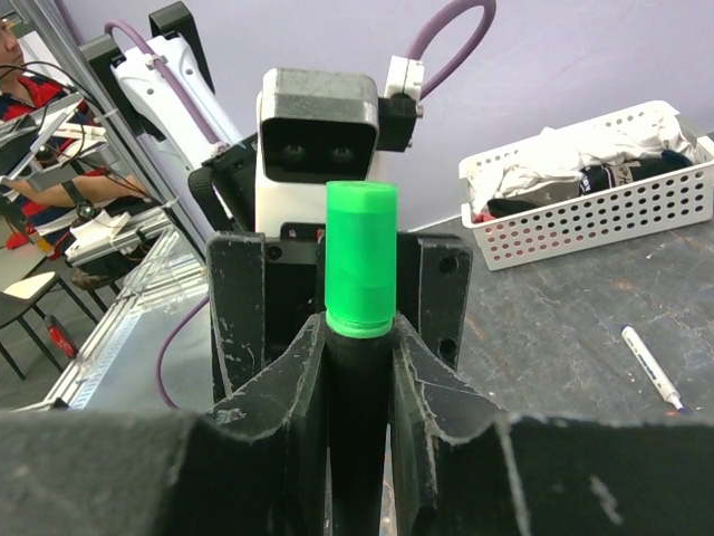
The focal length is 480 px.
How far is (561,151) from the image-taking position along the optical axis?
0.642m

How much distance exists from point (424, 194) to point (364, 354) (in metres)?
0.781

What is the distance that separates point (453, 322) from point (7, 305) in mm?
2947

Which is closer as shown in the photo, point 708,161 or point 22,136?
point 708,161

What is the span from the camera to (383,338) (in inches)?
4.43

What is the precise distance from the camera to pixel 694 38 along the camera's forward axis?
0.704m

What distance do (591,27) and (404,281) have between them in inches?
27.73

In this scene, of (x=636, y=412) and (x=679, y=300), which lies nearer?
(x=636, y=412)

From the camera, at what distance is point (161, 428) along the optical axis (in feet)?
0.126

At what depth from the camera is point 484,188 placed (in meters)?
0.657

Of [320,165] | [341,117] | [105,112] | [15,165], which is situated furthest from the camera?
[105,112]

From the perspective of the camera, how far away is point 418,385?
92 mm

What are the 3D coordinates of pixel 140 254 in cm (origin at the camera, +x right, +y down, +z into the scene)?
(-63.7, -4.1, 142.6)

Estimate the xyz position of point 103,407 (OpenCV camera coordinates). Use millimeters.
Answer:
(-399, 218, 760)

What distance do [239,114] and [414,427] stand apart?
0.790 metres

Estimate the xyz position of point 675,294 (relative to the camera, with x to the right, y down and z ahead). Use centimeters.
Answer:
(33.7, 2.8, 50.0)

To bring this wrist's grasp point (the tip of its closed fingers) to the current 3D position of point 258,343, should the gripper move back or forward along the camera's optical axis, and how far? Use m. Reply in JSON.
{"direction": "forward", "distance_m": 0.029}

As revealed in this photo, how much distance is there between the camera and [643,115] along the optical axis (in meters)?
0.655

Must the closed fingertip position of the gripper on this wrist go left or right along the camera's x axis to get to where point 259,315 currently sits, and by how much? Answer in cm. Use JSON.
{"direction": "left", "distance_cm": 3.7}

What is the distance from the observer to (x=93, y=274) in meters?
1.589

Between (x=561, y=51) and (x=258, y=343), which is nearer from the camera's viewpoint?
(x=258, y=343)

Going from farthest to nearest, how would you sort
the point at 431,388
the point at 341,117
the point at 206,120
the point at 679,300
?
the point at 679,300, the point at 206,120, the point at 341,117, the point at 431,388

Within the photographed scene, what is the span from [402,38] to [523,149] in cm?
24.5

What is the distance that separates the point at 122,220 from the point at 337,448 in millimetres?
1496

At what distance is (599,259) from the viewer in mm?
585

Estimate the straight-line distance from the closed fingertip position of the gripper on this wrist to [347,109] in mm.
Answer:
78

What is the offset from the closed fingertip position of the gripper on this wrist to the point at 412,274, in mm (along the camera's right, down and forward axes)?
(21, -15, 42)
